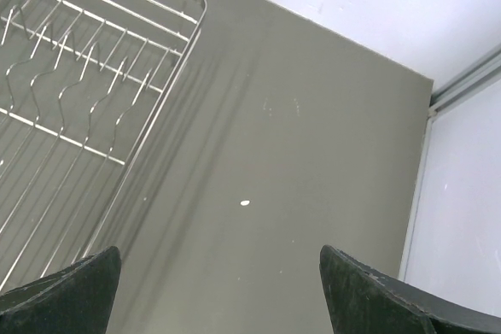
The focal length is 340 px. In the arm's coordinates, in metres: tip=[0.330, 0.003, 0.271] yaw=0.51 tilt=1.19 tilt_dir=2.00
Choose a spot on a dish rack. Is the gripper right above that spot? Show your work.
Dish rack: at (63, 84)
Going straight down, the gripper lands at: (175, 290)
Gap right in the image ~ -0.155 m
Gap up in the image ~ 0.249 m
Image right, in the arm's axes = (cos(yaw), sin(yaw)) = (cos(0.51), sin(0.51)) = (0.873, 0.488)
Image up, in the arm's axes = (-sin(yaw), cos(yaw)) = (-0.488, 0.873)
Move = gap right * image right + gap up * image up = -0.155 * (0.873, 0.488) + 0.249 * (-0.488, 0.873) = (-0.257, 0.142) m
Target = tip + move = (0.330, 0.003) + (-0.257, 0.142) = (0.073, 0.145) m
Length of the move = sqrt((-0.257)**2 + 0.142**2) = 0.294 m
Lined up (within 0.02 m)? 0.294 >= 0.02, so no
